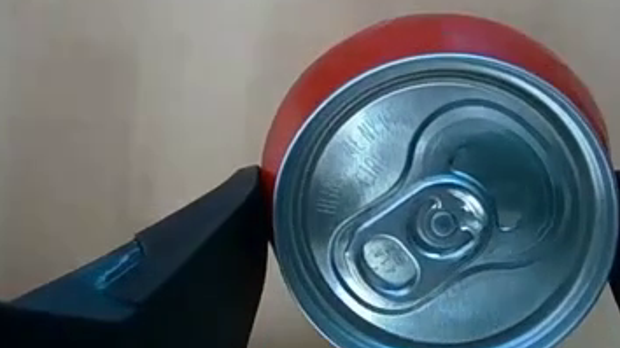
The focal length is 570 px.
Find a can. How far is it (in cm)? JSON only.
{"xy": [436, 167], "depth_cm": 9.1}
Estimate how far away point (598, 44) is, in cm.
20.0
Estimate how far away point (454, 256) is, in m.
0.093
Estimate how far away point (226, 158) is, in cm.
21.6
